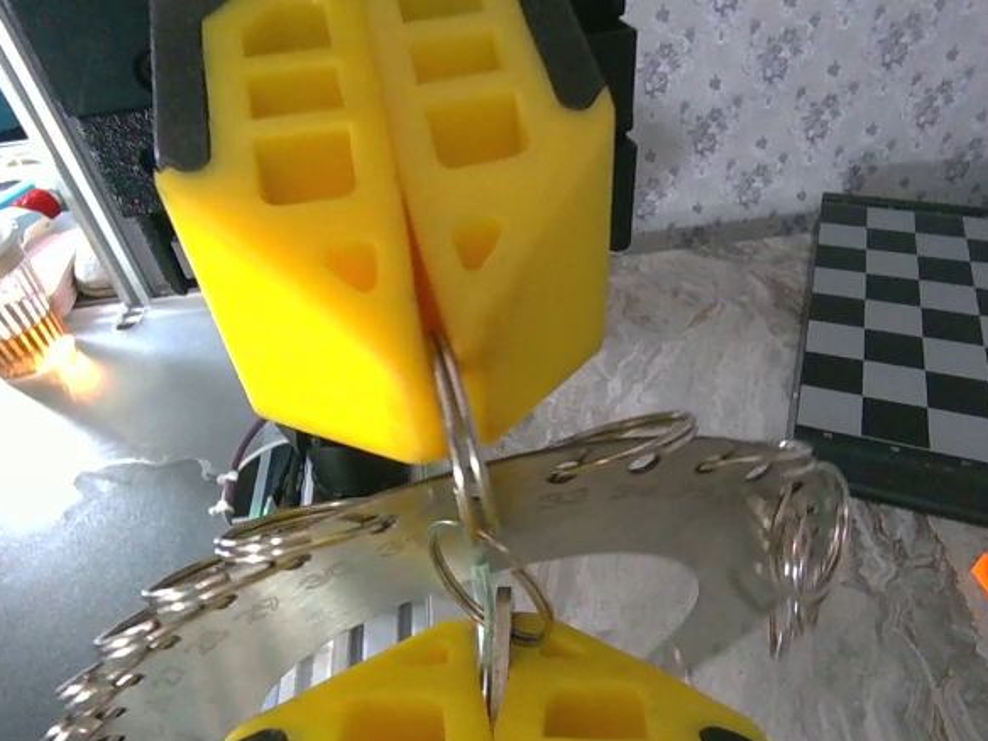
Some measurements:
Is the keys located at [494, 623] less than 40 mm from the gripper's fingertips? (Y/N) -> Y.
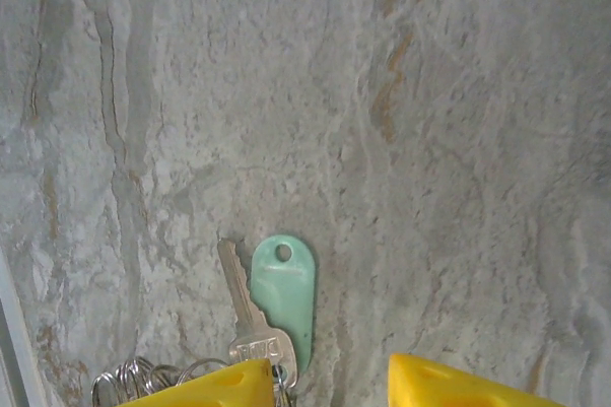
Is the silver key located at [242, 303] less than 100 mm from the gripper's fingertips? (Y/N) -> Y.
